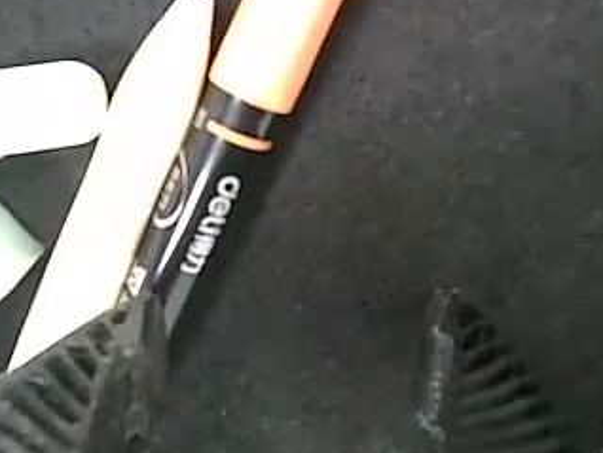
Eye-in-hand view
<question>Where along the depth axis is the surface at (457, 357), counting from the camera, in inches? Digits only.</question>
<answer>4.5</answer>
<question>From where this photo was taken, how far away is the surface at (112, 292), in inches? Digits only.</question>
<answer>5.1</answer>
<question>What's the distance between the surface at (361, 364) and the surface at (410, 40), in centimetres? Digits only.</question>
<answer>5.1</answer>
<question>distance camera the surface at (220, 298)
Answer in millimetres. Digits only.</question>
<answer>135</answer>
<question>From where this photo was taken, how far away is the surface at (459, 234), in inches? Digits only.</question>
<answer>5.2</answer>
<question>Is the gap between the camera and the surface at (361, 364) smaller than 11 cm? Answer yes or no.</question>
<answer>No</answer>
